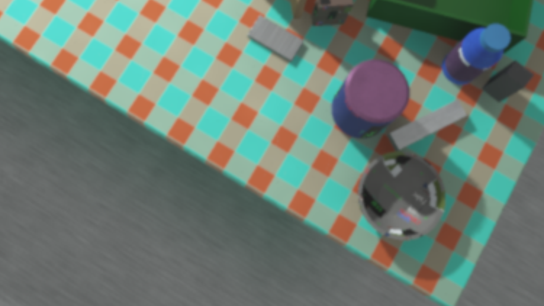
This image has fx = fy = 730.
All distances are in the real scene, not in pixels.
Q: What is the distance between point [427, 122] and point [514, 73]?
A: approximately 119 mm
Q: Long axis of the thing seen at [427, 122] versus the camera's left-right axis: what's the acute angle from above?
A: approximately 27°
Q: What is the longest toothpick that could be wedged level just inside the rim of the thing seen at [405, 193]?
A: approximately 95 mm
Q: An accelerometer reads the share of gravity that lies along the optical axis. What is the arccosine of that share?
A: approximately 10°
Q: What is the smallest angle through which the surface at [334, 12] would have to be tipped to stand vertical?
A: approximately 1°
